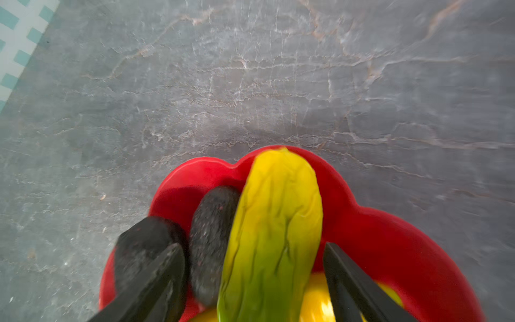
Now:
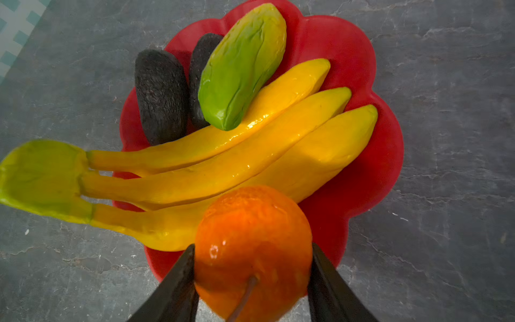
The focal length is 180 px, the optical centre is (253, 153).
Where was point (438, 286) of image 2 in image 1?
out of view
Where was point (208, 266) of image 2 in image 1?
moved
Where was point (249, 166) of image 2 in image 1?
out of view
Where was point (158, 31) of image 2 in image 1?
[155, 112]
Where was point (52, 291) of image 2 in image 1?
out of view
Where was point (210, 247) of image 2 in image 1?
moved
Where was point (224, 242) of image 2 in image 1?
out of view
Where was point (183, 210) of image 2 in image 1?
out of view
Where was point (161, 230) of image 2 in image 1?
out of view
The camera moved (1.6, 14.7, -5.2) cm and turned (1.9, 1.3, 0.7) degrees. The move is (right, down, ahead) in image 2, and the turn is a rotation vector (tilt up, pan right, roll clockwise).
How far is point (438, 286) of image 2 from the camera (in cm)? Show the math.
Match in image 1: out of view, so can't triangulate
Estimated depth ≈ 13.1 cm
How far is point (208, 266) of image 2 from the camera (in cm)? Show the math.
Match in image 1: it moved, so can't triangulate
Estimated depth ≈ 7.4 cm
